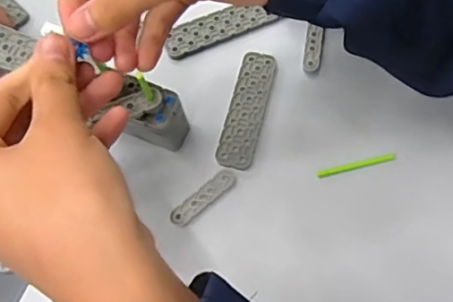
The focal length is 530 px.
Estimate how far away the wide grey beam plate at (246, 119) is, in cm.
37.8
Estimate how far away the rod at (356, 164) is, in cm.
36.4
